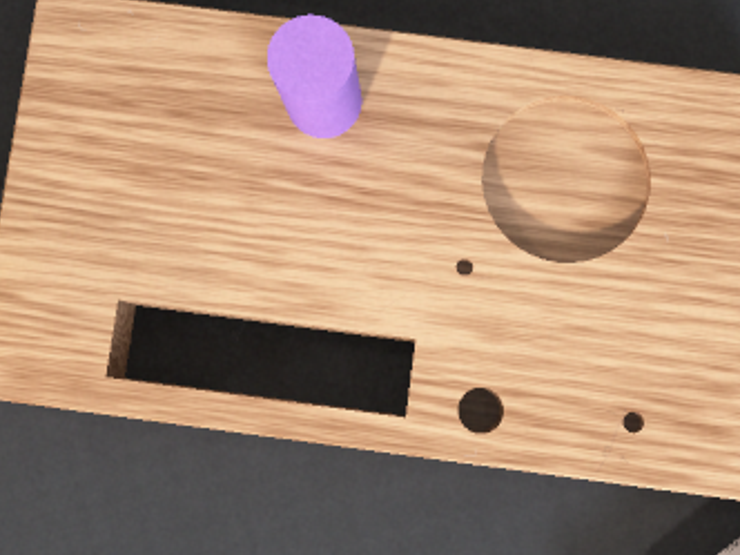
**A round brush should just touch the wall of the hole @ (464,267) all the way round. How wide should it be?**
0.4 centimeters

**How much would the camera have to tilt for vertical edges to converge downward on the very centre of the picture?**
4°

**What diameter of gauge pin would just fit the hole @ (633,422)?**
0.5 centimeters

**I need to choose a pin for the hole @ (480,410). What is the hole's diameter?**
1.1 centimeters

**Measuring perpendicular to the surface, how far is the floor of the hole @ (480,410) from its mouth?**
1.9 centimeters

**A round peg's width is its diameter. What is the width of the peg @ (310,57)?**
1.8 centimeters

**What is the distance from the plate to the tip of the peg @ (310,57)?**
5.0 centimeters

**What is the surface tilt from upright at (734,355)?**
90°

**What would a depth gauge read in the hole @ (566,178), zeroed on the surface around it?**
0.7 centimeters

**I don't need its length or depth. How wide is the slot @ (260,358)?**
1.8 centimeters

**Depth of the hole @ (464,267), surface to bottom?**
0.4 centimeters

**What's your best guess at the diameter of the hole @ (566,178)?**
4.0 centimeters

